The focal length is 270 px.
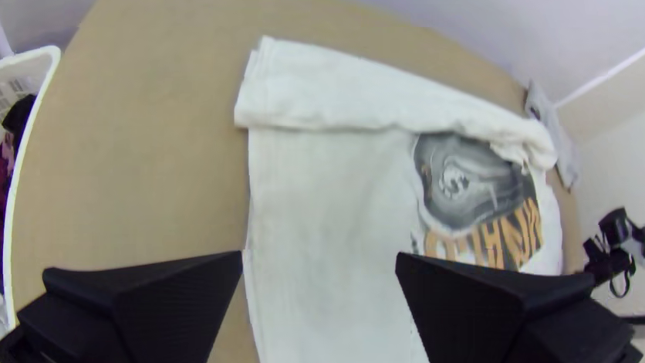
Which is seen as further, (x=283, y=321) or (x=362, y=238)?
(x=362, y=238)

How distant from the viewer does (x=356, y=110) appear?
300mm

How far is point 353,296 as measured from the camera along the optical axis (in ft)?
0.767

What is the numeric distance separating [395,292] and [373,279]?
3.0 centimetres

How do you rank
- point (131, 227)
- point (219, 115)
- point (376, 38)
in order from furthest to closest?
point (376, 38) → point (219, 115) → point (131, 227)

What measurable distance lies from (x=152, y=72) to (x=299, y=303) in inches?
11.01

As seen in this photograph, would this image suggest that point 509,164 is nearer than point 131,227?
No

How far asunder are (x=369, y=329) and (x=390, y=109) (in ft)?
0.833

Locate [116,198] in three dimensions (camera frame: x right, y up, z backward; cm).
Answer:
(-18.2, -1.4, -18.5)

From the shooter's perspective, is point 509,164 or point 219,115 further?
point 509,164

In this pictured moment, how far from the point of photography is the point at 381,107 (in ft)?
1.035

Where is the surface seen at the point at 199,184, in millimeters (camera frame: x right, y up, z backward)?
(-108, -2, -217)

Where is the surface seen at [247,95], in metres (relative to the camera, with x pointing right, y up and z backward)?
(-0.074, 0.086, -0.247)

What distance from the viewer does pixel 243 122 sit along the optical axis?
0.800 feet

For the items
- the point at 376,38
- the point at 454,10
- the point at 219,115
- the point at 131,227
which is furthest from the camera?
the point at 454,10

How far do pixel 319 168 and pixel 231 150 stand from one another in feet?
0.287

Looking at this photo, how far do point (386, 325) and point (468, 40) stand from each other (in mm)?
680

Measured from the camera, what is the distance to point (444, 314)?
0.068 metres

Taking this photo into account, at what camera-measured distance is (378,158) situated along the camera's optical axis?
0.292m

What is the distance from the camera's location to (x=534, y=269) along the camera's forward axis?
1.172ft

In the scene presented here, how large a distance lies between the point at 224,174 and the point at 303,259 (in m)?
0.104

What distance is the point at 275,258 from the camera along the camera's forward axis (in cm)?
22.1

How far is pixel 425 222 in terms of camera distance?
28.9 centimetres
